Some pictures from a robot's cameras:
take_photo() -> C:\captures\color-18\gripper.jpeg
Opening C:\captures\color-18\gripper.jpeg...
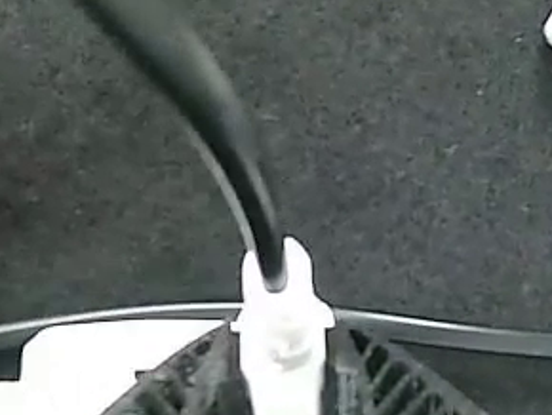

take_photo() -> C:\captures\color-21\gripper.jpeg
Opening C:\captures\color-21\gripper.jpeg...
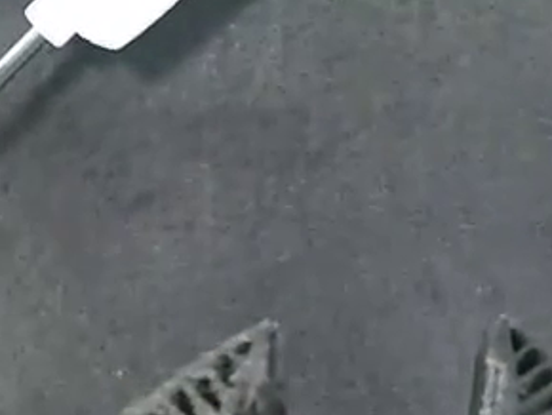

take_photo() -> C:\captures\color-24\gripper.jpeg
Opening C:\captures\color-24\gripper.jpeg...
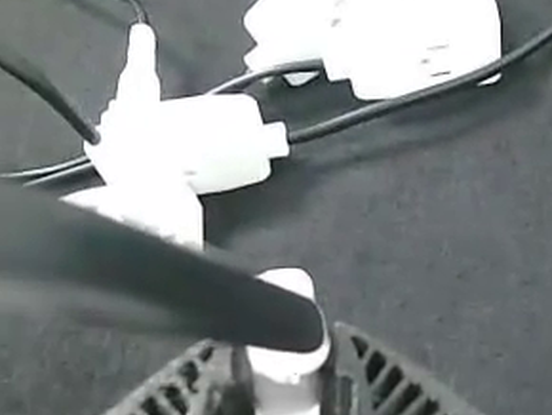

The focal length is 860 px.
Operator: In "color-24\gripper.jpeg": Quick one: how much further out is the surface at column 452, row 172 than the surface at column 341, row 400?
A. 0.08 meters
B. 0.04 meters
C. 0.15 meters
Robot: C. 0.15 meters
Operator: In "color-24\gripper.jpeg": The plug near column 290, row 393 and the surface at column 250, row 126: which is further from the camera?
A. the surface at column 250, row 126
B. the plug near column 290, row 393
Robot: A. the surface at column 250, row 126
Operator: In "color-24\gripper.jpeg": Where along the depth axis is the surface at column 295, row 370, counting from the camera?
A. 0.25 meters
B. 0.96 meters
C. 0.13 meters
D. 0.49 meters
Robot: C. 0.13 meters
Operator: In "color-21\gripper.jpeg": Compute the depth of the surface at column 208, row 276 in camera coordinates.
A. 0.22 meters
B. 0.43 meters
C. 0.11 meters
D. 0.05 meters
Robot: A. 0.22 meters
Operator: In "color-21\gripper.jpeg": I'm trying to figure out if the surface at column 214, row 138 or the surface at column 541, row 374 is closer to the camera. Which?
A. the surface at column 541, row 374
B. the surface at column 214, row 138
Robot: A. the surface at column 541, row 374
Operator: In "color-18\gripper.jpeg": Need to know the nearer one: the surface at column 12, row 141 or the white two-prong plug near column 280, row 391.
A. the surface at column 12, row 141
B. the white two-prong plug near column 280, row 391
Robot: B. the white two-prong plug near column 280, row 391
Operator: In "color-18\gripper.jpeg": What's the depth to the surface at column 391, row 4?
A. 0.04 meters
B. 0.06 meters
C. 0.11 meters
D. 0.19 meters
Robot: D. 0.19 meters
